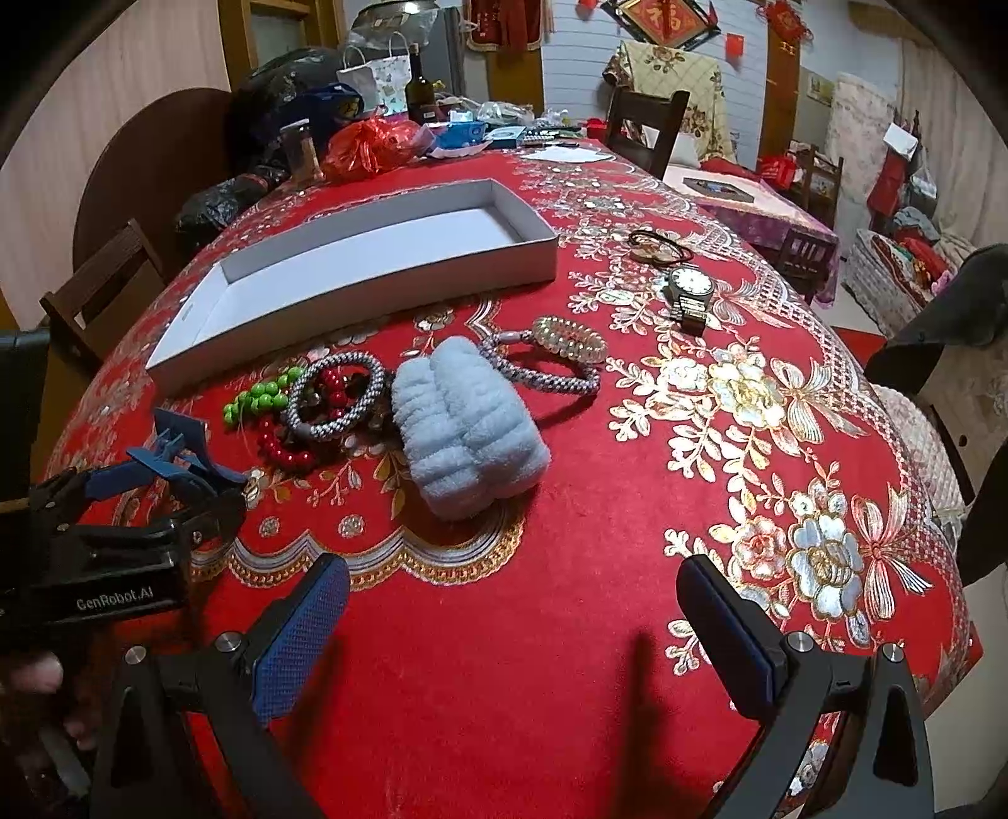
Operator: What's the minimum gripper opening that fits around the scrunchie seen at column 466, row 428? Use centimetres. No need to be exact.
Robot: Something like 5 cm.
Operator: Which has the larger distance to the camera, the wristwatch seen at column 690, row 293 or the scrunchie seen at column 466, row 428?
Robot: The wristwatch is deeper.
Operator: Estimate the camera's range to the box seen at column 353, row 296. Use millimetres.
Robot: Depth: 229 mm.
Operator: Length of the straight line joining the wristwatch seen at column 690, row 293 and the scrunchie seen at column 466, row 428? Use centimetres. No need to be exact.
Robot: Estimated: 20 cm.
